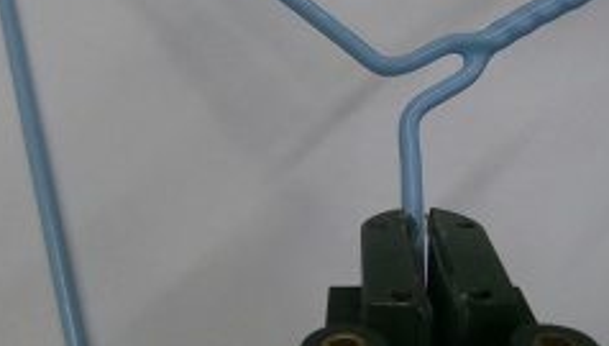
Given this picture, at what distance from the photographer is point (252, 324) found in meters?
0.145

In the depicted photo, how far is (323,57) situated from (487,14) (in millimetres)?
59

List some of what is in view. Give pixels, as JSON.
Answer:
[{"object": "thin wire", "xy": [408, 162]}]

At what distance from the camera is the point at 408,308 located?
71 millimetres

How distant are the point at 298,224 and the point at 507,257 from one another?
6.0cm

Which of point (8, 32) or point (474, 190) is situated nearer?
point (474, 190)

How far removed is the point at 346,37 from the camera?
0.185 metres

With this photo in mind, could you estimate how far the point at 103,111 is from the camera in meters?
0.174

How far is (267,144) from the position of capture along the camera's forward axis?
168 millimetres

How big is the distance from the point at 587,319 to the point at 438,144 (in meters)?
0.066

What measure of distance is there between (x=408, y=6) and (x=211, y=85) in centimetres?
7.1

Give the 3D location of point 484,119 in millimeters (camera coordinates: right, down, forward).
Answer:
(56, -17, 171)

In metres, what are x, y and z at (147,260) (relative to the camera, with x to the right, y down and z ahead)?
(-0.042, 0.024, 0.153)

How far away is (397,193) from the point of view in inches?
6.31

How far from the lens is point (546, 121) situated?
6.71 inches

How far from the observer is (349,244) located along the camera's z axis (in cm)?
15.4

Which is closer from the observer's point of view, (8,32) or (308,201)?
(308,201)
